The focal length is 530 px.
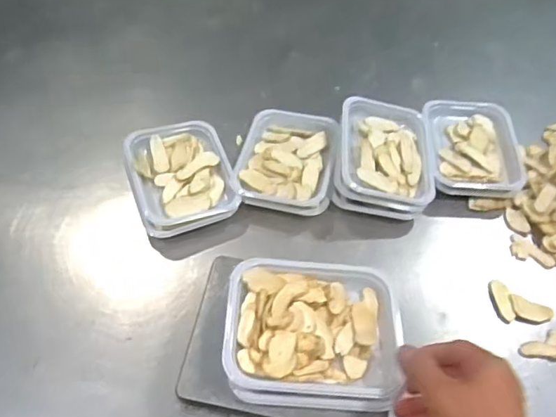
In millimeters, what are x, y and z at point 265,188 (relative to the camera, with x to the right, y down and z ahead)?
(-15, -25, 651)

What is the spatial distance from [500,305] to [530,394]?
0.317ft

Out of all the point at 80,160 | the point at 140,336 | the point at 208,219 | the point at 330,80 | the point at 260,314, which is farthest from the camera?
the point at 330,80

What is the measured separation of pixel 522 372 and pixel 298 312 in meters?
0.28

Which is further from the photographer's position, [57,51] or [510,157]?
[57,51]

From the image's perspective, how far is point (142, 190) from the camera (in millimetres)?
636

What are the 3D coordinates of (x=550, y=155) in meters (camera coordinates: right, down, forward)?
(0.358, -0.070, 0.702)

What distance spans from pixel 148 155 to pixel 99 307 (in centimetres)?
19.4

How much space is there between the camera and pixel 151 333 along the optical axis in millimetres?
585

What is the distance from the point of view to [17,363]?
0.56m

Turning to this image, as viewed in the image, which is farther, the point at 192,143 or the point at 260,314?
the point at 192,143

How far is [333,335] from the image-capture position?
0.45 metres

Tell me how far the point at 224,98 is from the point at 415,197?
32.2 cm

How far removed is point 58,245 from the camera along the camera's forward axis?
2.090 ft

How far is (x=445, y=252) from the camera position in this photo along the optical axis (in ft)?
2.10

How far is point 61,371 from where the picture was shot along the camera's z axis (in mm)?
559

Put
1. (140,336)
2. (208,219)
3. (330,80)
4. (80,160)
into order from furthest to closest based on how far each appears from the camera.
1. (330,80)
2. (80,160)
3. (208,219)
4. (140,336)

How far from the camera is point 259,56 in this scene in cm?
82.7

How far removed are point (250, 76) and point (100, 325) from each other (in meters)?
0.42

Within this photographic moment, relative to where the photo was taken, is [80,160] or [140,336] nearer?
[140,336]

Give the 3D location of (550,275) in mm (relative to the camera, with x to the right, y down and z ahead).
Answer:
(322, 79, 631)

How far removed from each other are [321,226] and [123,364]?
10.88 inches

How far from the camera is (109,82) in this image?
79.9cm
